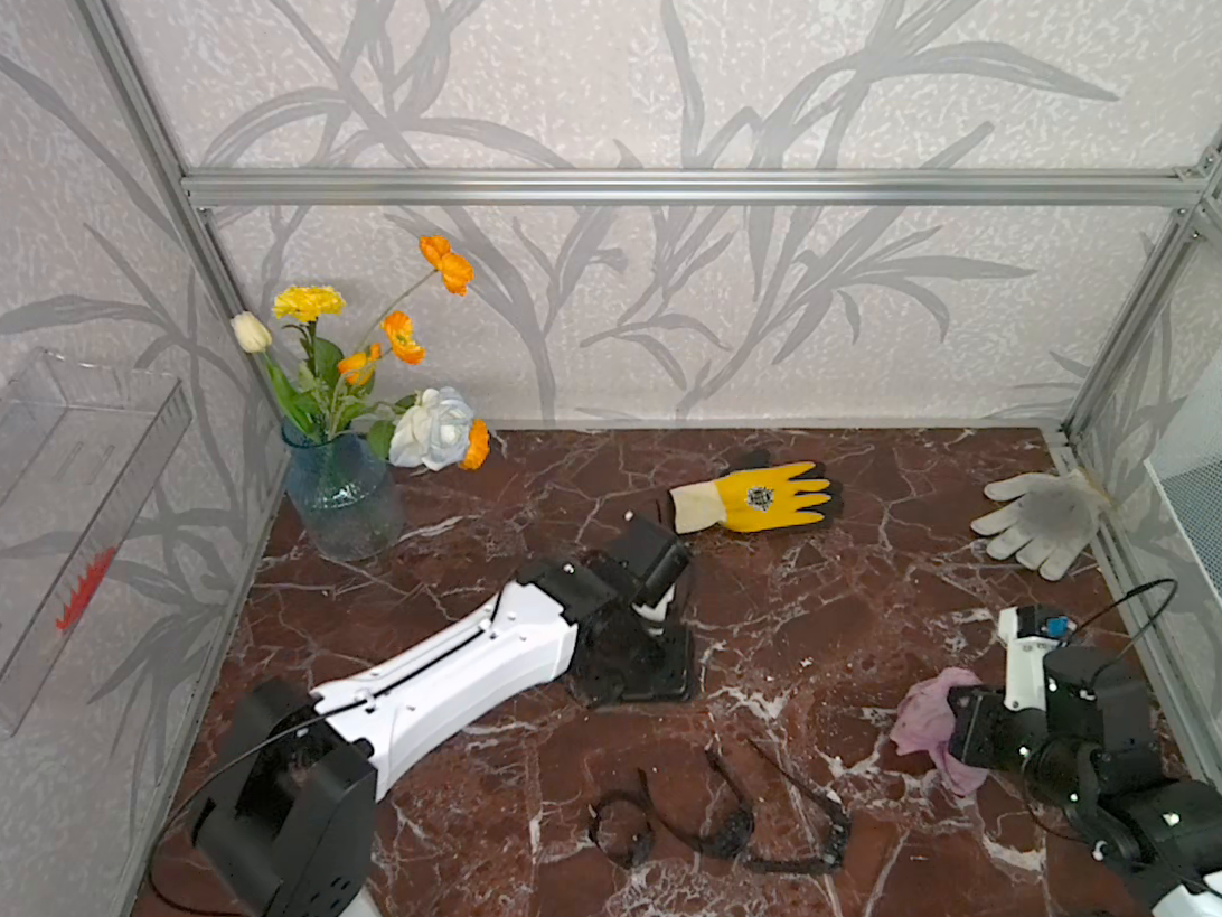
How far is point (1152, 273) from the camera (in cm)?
105.4
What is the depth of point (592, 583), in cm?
62.0
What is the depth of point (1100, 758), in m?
0.576
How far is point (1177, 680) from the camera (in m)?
1.023
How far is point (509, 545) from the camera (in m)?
1.101
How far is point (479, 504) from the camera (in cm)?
114.2
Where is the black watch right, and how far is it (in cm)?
(837, 851), 80.5 cm
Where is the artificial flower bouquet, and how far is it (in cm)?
(430, 428), 83.2 cm
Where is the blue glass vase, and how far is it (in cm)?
(351, 515), 102.4 cm
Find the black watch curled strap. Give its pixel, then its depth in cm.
(619, 827), 86.2 cm
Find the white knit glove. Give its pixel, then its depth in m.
(1049, 517), 1.120 m
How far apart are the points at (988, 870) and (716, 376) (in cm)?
72.0
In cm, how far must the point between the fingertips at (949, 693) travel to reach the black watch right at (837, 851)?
18.9
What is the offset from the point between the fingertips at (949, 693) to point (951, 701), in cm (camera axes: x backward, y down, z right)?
1.4, 0.4, -0.3
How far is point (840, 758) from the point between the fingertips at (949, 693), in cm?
16.6
